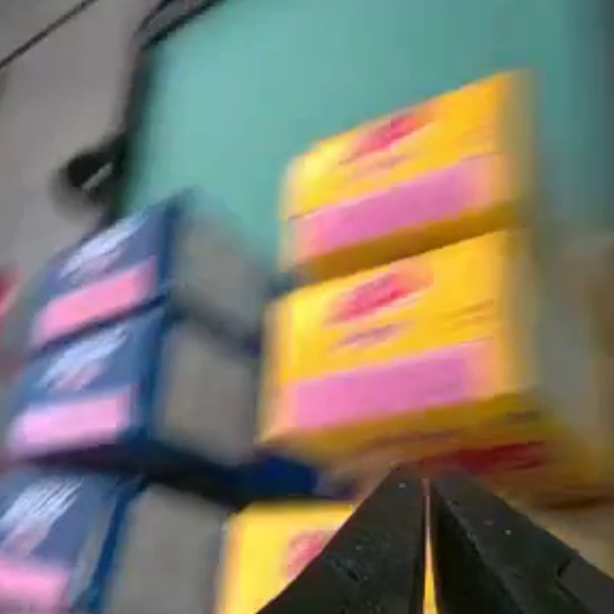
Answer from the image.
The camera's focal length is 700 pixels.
Operator: Left or right: which direction should I push the blue box at pixel <138, 391> to widen its gap from the photo's centre line?
Robot: Left.
Operator: After spinning the image a full circle, would the blue box at pixel <138, 391> lie right or left of centre?
Robot: Left.
